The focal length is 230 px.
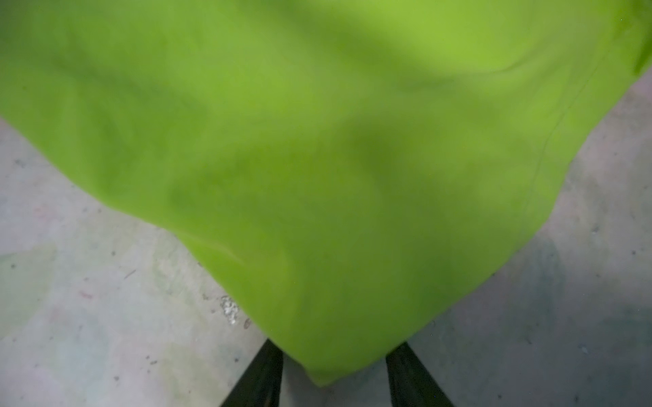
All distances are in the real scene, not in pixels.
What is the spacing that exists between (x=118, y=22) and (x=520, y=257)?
0.666 ft

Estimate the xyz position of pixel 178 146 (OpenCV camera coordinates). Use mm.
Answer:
(-62, -24, 93)

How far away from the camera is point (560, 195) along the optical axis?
0.118 metres

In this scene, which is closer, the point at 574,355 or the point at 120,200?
the point at 120,200

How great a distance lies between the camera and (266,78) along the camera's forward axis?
100 millimetres

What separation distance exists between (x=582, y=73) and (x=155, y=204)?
8.30 inches

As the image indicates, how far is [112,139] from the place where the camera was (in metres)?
0.090

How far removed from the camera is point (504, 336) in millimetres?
111

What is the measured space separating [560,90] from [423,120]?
0.076 m

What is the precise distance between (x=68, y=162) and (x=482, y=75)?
18.3cm

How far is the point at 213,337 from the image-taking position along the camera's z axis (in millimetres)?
96

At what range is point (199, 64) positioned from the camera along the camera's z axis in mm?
97

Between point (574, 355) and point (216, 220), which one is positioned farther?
point (574, 355)

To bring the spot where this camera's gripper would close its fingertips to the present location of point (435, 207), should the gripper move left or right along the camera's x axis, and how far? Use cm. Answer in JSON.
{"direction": "right", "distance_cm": 5.0}

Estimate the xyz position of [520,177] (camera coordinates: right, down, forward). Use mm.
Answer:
(92, -15, 112)

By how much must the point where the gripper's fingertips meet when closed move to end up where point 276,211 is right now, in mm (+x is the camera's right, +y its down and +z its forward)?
(-22, -50, 3)

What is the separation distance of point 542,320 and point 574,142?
0.086 m

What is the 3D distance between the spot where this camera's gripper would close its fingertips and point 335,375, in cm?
1.5

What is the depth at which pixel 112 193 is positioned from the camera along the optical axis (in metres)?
0.090

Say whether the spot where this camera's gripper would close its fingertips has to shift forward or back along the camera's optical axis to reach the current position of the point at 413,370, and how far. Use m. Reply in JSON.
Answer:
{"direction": "back", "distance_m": 0.023}

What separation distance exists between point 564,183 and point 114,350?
0.219 metres

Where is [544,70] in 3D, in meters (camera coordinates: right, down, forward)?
(0.108, -0.067, 0.116)

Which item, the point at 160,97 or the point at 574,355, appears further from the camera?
the point at 574,355

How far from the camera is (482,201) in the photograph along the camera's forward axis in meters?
0.109

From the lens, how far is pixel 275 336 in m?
0.091
